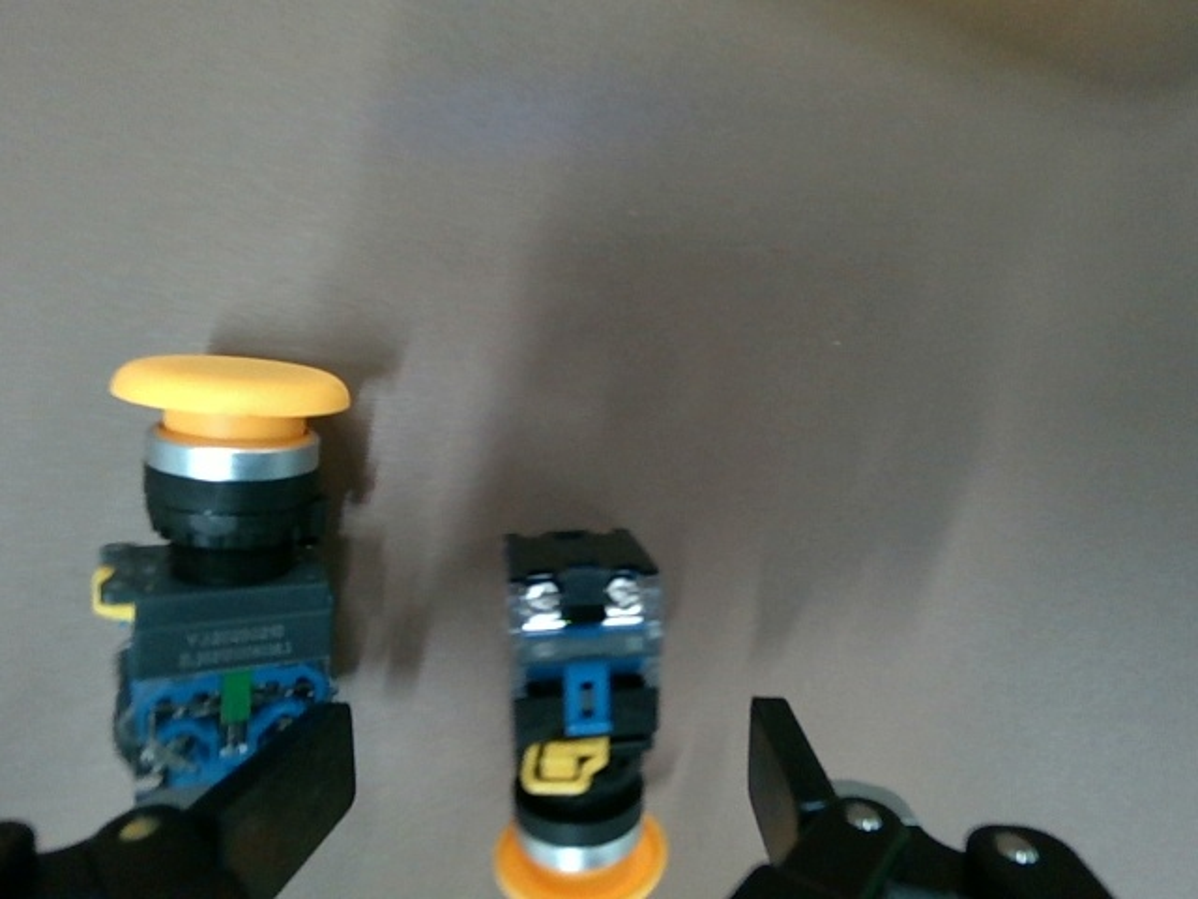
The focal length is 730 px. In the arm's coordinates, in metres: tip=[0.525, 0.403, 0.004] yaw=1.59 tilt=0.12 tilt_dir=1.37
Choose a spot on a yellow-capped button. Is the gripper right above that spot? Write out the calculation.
Yellow-capped button: pixel (583, 729)
Going straight down, the gripper lands at: (555, 716)
Offset right in the image ≈ 0.003 m
Offset up in the image ≈ 0.012 m
Image right, in the arm's axes = (cos(yaw), sin(yaw)) = (cos(1.59), sin(1.59)) = (-0.019, 1.000)
Image up, in the arm's axes = (-sin(yaw), cos(yaw)) = (-1.000, -0.019)
Move = offset right * image right + offset up * image up = 0.003 * (-0.019, 1.000) + 0.012 * (-1.000, -0.019) = (-0.012, 0.003) m
Goal = tip + move = (0.525, 0.403) + (-0.012, 0.003) = (0.513, 0.406) m
Distance to move = sqrt((-0.012)^2 + 0.003^2) = 0.012 m
Lined up (within 0.02 m)? 0.012 < 0.02, so yes
